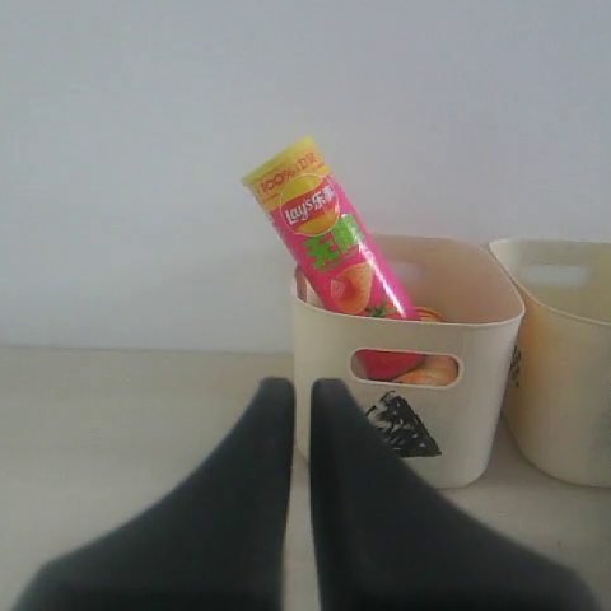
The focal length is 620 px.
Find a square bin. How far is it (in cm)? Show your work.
Location: (439, 427)
Edges: (294, 328), (505, 378)
Size in pixels = √((505 - 294)² + (378 - 328)²) = 217 px
Physical size ≈ 15.8 cm
Distance from the camera = focal length × physical size / size in pixels = 620 × 15.8 / 217 = 45.1 cm
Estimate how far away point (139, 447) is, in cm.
52.5
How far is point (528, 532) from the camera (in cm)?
44.2
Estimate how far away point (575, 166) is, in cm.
63.3
